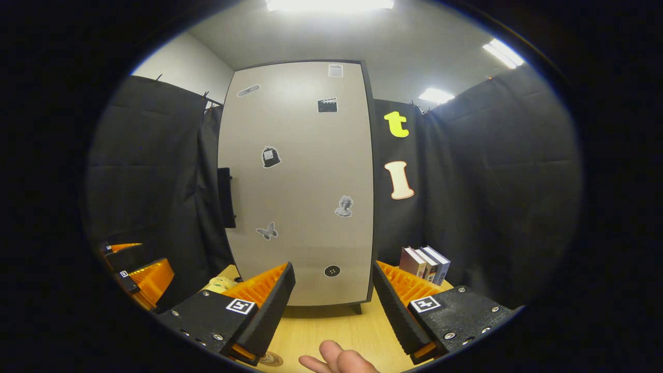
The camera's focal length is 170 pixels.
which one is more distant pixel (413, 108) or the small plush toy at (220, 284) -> pixel (413, 108)
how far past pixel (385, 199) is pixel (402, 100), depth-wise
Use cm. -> 26.8
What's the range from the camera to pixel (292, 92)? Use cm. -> 32.5
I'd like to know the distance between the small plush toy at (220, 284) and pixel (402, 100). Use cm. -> 208.0
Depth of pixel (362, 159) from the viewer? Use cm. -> 36.1
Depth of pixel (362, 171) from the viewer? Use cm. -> 36.5
